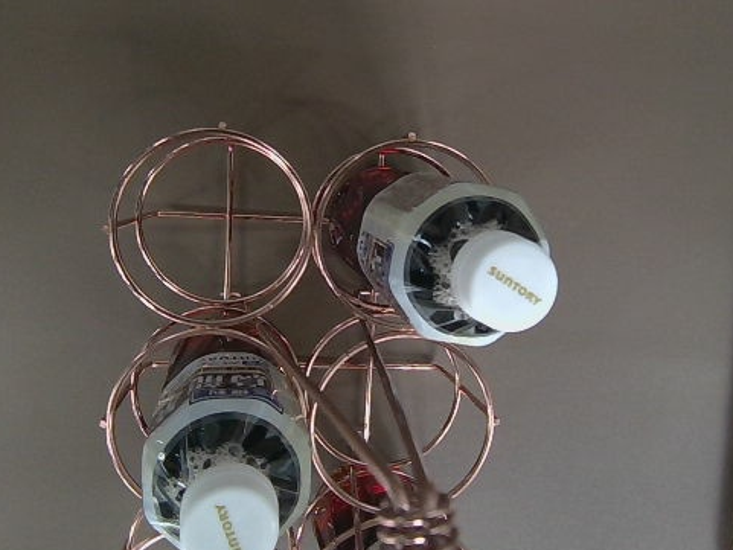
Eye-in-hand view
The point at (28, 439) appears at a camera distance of 434 mm.
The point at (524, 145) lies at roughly 428 mm from the camera.
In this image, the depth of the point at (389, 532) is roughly 135 mm.
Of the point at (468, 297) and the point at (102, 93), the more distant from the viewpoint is the point at (102, 93).
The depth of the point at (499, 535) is 465 mm.
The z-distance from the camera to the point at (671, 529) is 472 mm.
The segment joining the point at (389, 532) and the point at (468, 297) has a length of 100 mm.
